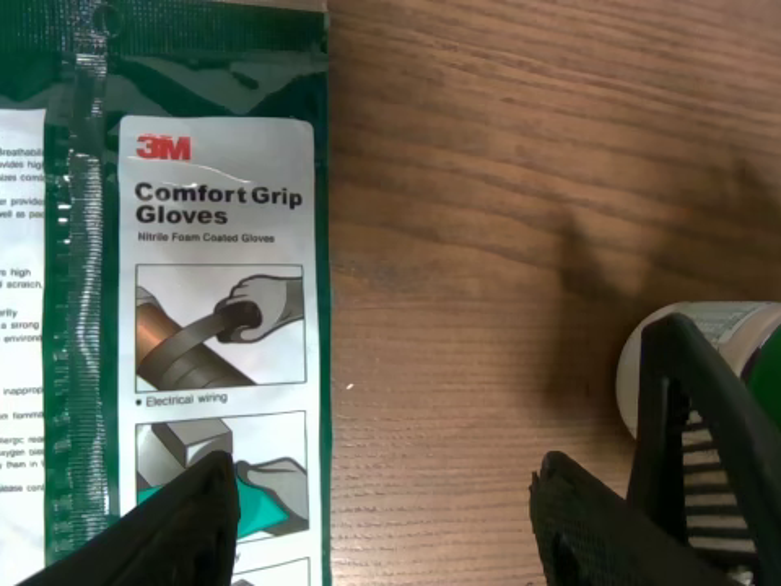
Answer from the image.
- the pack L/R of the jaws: Left
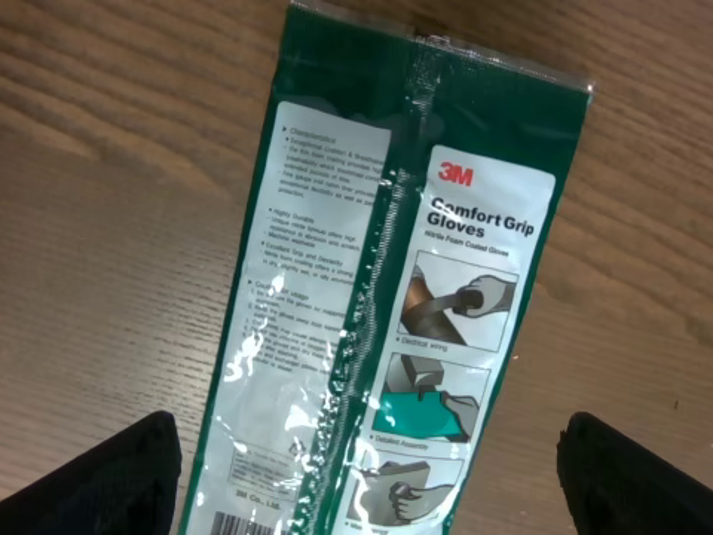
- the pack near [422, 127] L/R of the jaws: Right
